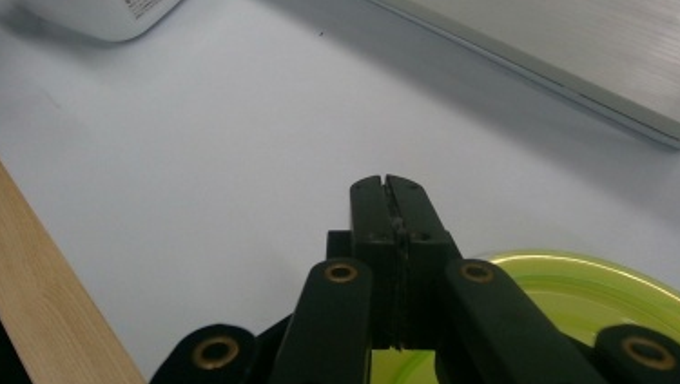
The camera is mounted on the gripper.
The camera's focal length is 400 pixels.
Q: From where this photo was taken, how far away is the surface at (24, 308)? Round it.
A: 0.19 m
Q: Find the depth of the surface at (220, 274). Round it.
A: 0.19 m
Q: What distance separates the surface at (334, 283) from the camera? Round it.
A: 0.07 m
